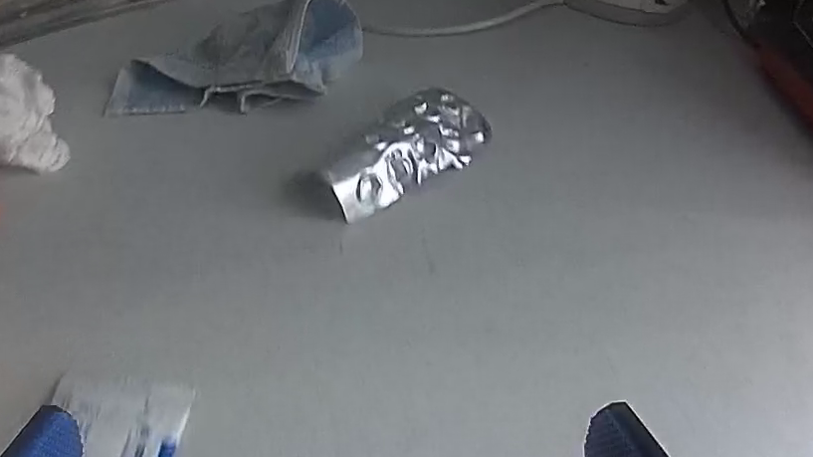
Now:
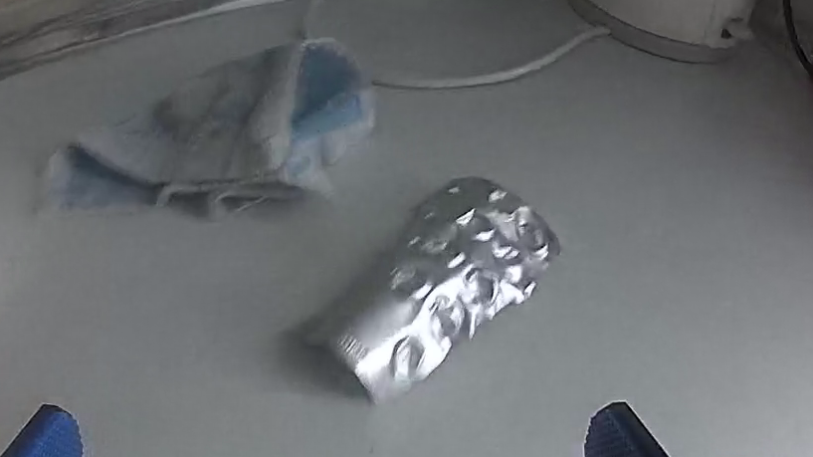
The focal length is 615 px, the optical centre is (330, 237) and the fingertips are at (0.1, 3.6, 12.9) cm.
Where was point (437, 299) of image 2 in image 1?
[393, 152]
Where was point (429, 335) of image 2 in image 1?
[386, 175]
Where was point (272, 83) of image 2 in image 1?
[289, 20]
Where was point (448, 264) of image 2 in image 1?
[403, 132]
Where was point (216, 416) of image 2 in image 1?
[232, 230]
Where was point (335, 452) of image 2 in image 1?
[315, 251]
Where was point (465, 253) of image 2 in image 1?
[416, 127]
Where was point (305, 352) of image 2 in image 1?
[300, 189]
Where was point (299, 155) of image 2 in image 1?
[305, 66]
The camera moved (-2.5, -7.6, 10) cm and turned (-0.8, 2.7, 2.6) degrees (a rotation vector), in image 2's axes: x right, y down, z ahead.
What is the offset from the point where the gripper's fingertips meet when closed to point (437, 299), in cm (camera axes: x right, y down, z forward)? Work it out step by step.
Match in image 1: (393, 152)
Lens distortion: small
Corrected for the turn = (393, 152) rotated by (0.8, -2.7, -2.6) degrees = (360, 141)
Parallax in y = 141 - 299 = -158 px
Pixels from centre = 141 - 237 = -96 px
Depth = (focal length * move down - pixels from centre * move ahead) / parallax = (615 * (-7.6) - (-96) * 10) / (-158) = (-4674 - (-960)) / (-158) = -3714 / (-158) = 23.5 cm
Right of the camera = (x - centre x) * depth / focal length = (437 - 330) * 23.5 / 615 = 4.1 cm
Down from the camera = (y - centre y) * depth / focal length = (299 - 237) * 23.5 / 615 = 2.4 cm
From the fingertips = (right, down, depth) - fingertips = (4.1, 2.4, 23.5) - (0.1, 3.6, 12.9) = (4.0, -1.2, 10.6) cm
Between the fingers? no
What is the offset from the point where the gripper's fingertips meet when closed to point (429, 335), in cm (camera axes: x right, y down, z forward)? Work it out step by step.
Match in image 1: (386, 175)
Lens distortion: small
Corrected for the turn = (386, 175) rotated by (0.8, -2.7, -2.6) degrees = (354, 165)
Parallax in y = 165 - 335 = -170 px
Pixels from centre = 165 - 237 = -72 px
Depth = (focal length * move down - pixels from centre * move ahead) / parallax = (615 * (-7.6) - (-72) * 10) / (-170) = (-4674 - (-720)) / (-170) = -3954 / (-170) = 23.3 cm
Right of the camera = (x - centre x) * depth / focal length = (429 - 330) * 23.3 / 615 = 3.8 cm
Down from the camera = (y - centre y) * depth / focal length = (335 - 237) * 23.3 / 615 = 3.7 cm
From the fingertips = (right, down, depth) - fingertips = (3.8, 3.7, 23.3) - (0.1, 3.6, 12.9) = (3.7, 0.1, 10.4) cm
Between the fingers? no
